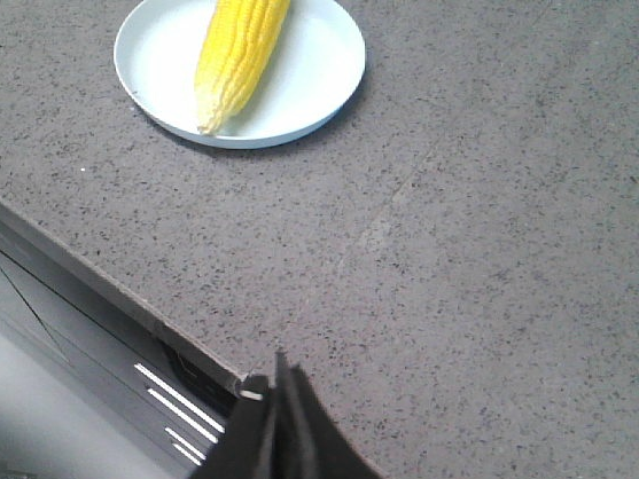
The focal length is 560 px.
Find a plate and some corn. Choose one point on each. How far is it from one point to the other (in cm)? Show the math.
Plate: pixel (313, 73), depth ≈ 43.0 cm
Corn: pixel (242, 34), depth ≈ 38.5 cm
Offset across the image ≈ 5.3 cm
Depth offset = 43.0 - 38.5 = 4.5 cm
Total distance = sqrt(offset across the image^2 + depth offset^2) = sqrt(5.3^2 + 4.5^2) = 7.0 cm
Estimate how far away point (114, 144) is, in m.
0.392
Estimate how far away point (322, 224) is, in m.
0.364
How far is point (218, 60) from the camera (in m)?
0.374
